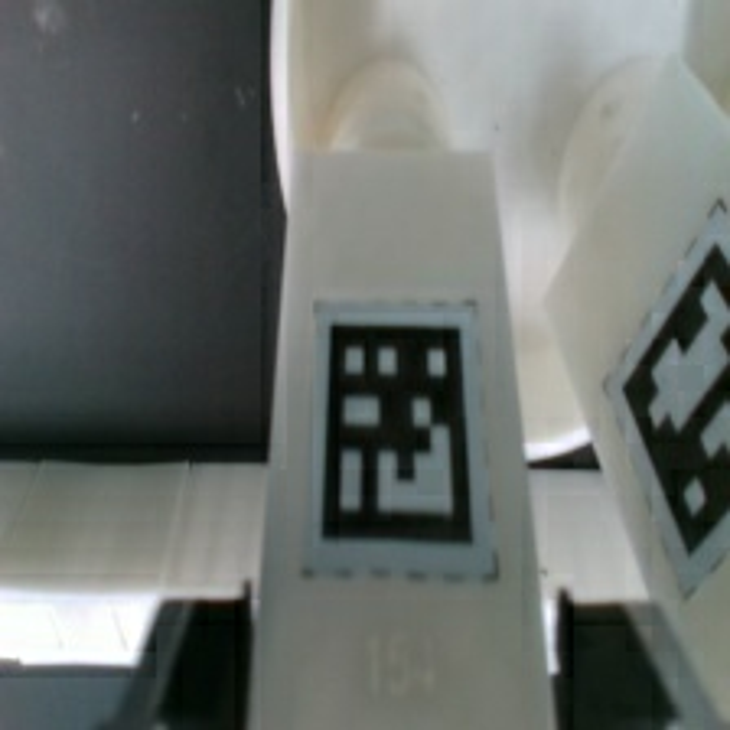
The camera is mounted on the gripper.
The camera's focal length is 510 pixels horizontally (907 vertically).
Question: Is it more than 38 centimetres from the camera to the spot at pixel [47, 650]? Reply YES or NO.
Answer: NO

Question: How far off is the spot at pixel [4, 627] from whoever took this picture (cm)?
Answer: roughly 16.1 centimetres

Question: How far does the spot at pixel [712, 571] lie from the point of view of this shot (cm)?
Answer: roughly 8.0 centimetres

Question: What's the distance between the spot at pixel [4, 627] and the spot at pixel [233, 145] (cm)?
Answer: roughly 11.4 centimetres

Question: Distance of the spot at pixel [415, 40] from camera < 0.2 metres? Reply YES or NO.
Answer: YES

